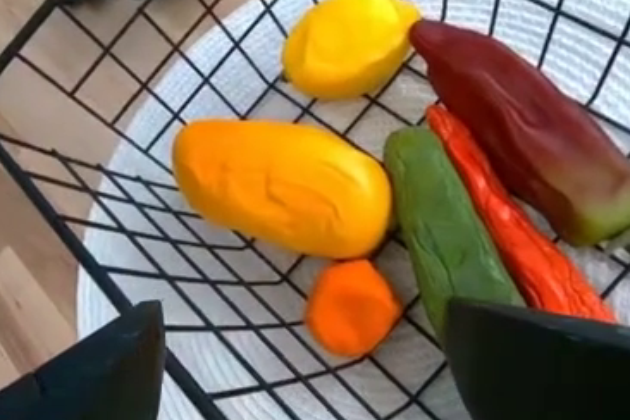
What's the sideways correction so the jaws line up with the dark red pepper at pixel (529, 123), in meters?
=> 0.104 m to the right to line up with the dark red pepper at pixel (529, 123).
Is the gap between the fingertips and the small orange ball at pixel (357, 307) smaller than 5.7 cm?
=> no
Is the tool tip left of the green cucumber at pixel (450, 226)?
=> yes
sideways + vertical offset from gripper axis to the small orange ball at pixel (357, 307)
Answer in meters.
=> In the tool frame, pointing the fingers straight at the small orange ball at pixel (357, 307) calls for a shift of 0.032 m to the right and 0.061 m down.
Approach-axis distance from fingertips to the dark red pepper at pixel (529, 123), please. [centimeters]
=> 14.1 cm.
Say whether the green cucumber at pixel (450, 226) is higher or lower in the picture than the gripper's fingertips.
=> The green cucumber at pixel (450, 226) is higher in the picture.
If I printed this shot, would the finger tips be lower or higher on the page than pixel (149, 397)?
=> In the shot, the finger tips appear higher than pixel (149, 397).
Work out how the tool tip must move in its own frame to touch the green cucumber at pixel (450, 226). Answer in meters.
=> In the end effector's own frame, reaching the green cucumber at pixel (450, 226) takes a move of 0.068 m to the right, 0.025 m down and 0.120 m forward.
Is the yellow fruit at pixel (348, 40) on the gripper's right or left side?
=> The yellow fruit at pixel (348, 40)? right.
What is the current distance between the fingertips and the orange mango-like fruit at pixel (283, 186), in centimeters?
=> That's about 14.0 cm.
